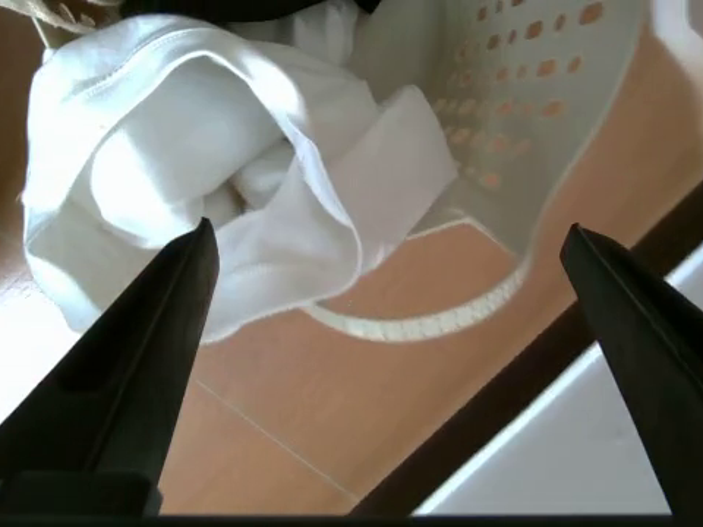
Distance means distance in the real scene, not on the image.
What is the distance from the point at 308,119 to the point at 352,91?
5.9 cm

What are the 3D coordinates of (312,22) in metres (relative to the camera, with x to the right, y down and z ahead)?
(-0.042, -0.258, 0.508)

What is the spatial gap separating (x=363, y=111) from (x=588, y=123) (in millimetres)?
146

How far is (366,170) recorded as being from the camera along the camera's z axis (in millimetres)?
278

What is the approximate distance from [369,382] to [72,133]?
53.7 cm

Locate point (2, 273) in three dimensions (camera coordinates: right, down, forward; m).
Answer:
(-0.425, 0.012, 0.577)

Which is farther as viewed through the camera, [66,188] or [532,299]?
[532,299]

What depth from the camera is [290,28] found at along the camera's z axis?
501 mm

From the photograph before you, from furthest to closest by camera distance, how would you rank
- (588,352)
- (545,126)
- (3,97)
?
(588,352)
(3,97)
(545,126)

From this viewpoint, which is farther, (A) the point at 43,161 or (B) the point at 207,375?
(B) the point at 207,375

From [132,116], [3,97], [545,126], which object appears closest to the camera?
[132,116]

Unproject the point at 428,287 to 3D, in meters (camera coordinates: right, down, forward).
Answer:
(0.108, 0.034, 0.672)

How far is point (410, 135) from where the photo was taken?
326mm

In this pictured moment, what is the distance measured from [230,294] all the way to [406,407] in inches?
20.78

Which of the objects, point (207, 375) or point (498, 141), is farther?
point (207, 375)

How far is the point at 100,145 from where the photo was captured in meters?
0.248

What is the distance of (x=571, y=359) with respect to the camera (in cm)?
65.8

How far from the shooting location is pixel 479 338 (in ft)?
2.318

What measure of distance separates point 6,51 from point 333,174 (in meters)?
0.490

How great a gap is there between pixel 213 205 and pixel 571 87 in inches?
10.26

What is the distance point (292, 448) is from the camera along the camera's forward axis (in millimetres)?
703

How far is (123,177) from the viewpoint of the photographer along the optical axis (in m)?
0.256

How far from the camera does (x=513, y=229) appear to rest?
284 mm
